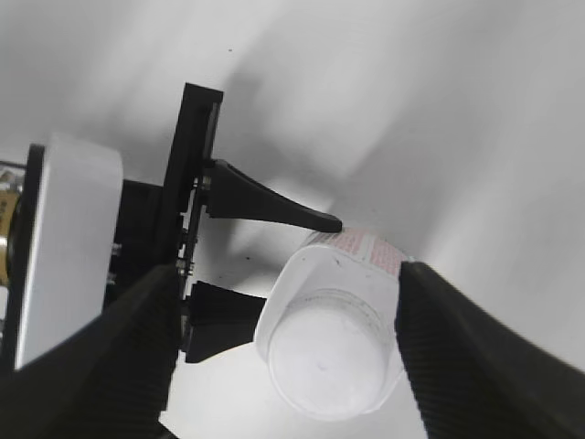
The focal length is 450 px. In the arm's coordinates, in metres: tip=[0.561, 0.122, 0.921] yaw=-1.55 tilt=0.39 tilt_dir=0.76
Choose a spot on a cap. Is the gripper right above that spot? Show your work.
Cap: at (324, 361)
Going straight down, the gripper lands at: (323, 252)
Gap right in the image ~ 0.006 m
Gap up in the image ~ -0.027 m
Image right, in the arm's axes = (cos(yaw), sin(yaw)) = (cos(-1.55), sin(-1.55)) = (0.021, -1.000)
Image up, in the arm's axes = (-sin(yaw), cos(yaw)) = (1.000, 0.021)
Move = gap right * image right + gap up * image up = 0.006 * (0.021, -1.000) + (-0.027) * (1.000, 0.021) = (-0.027, -0.007) m
Goal = tip + move = (0.561, 0.122) + (-0.027, -0.007) = (0.534, 0.115) m
Length of the move = sqrt((-0.027)**2 + (-0.007)**2) = 0.028 m
Lined up (within 0.02 m)? 0.028 >= 0.02, so no
